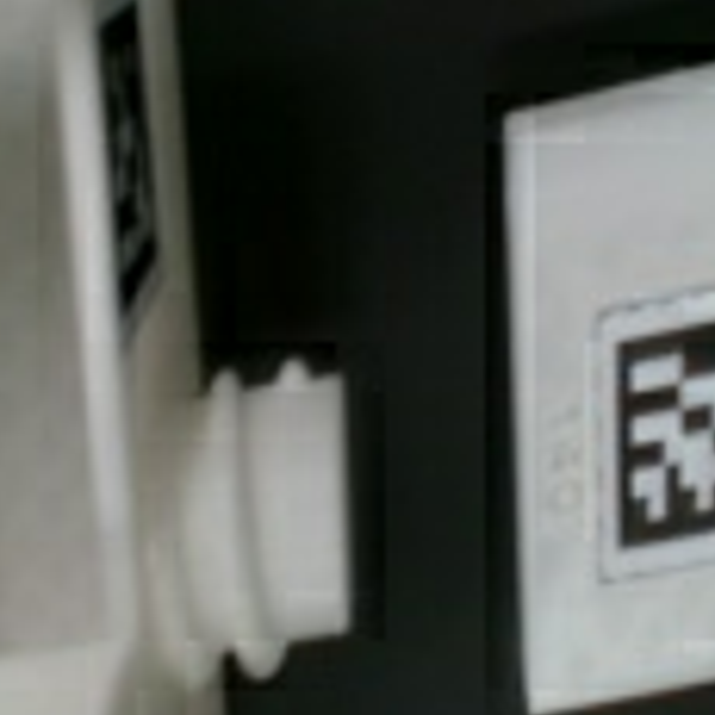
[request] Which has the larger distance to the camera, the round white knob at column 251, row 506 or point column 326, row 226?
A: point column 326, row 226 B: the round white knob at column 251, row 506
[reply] A
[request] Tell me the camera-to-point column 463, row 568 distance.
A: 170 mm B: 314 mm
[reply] A
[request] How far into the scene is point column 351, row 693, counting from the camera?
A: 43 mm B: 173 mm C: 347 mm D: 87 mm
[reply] B
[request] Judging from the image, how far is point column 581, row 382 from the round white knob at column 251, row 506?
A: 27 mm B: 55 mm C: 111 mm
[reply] B
